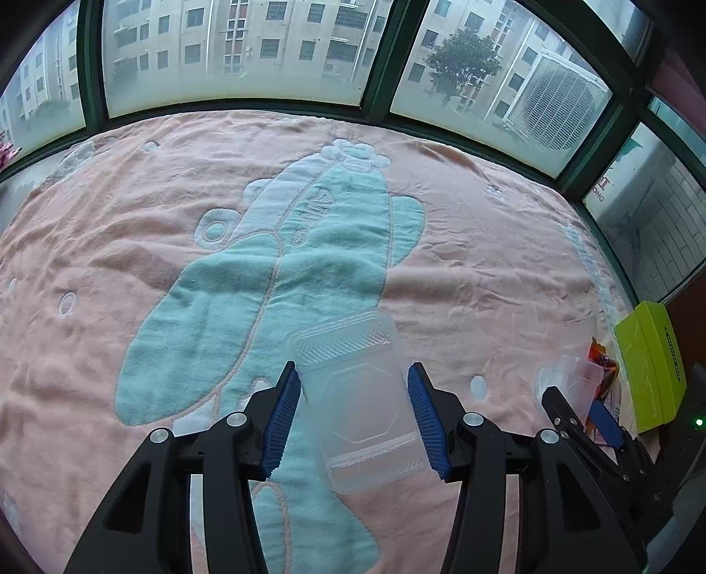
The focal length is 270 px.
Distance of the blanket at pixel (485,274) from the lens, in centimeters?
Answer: 27.4 cm
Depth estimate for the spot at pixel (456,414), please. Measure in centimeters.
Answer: 8.1 cm
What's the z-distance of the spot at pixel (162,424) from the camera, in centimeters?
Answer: 13.6 cm
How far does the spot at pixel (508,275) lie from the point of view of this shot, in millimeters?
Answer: 287 mm
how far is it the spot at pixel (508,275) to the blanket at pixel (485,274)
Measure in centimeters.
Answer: 4.2 cm
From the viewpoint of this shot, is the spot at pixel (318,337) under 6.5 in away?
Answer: Yes
